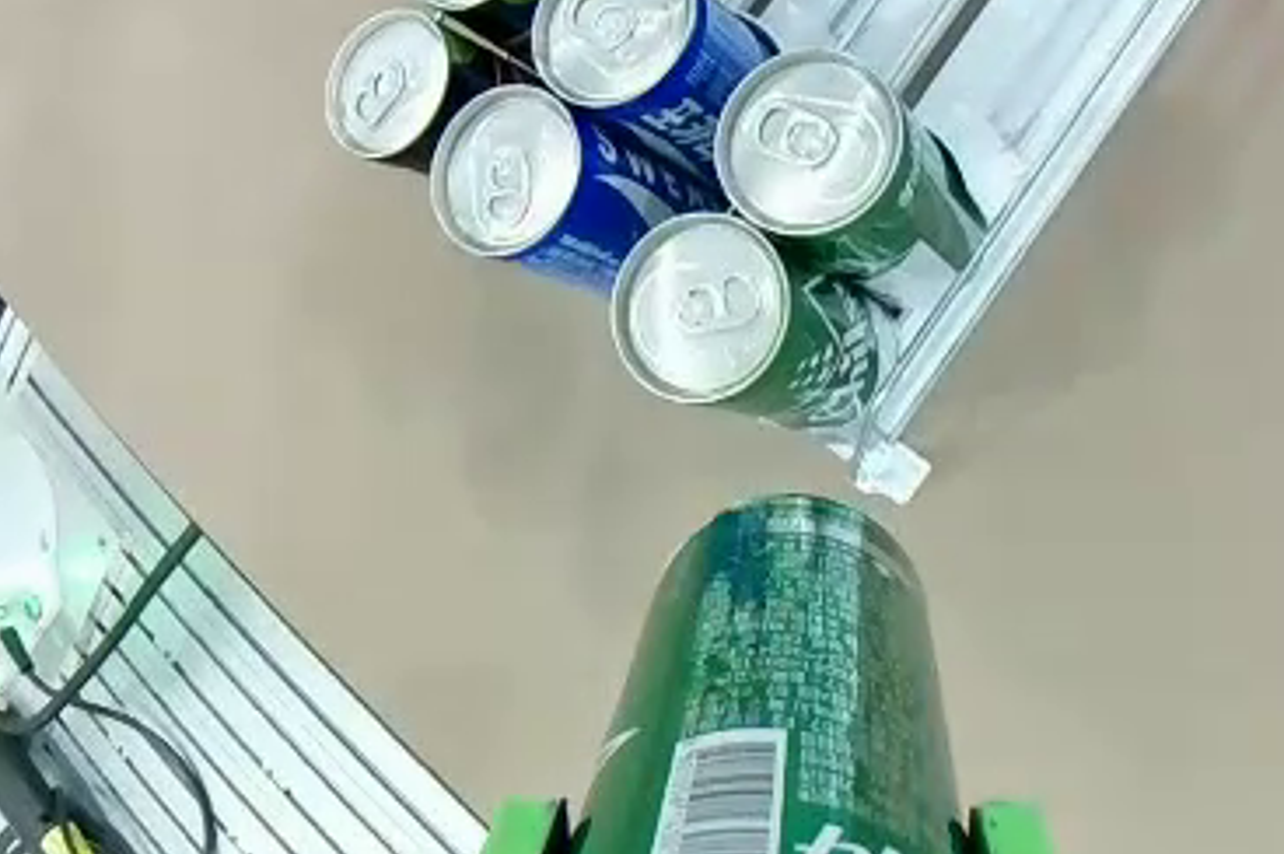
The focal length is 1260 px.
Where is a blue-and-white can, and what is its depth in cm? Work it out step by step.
Pixel: (547, 190)
Edge pixels: (534, 268), (605, 127)
Size in the image = √((605 - 534)² + (268 - 127)²) = 158 px
Actual size ≈ 4.7 cm
Depth = focal length · actual size / size in the image = 1260 · 4.7 / 158 = 37.5 cm
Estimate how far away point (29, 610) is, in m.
0.78
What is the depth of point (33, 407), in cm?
82.1
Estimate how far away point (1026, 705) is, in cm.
44.7
